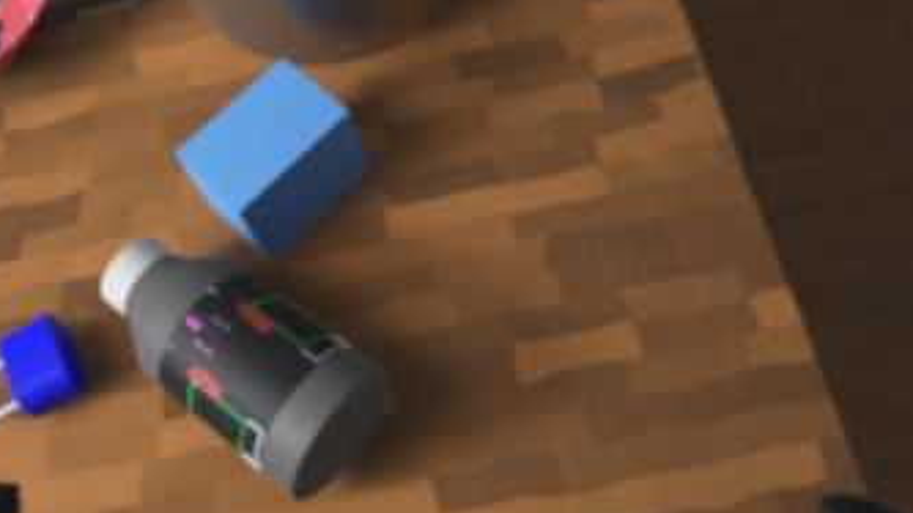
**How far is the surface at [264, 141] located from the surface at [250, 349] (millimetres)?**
85

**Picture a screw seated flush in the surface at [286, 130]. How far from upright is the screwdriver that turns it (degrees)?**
0

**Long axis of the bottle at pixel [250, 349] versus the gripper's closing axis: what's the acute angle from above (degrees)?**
37

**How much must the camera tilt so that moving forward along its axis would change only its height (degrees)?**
24

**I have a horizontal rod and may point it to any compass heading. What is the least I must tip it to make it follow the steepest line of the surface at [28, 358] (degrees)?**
0

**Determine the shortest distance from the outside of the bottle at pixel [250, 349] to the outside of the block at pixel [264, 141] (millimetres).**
13

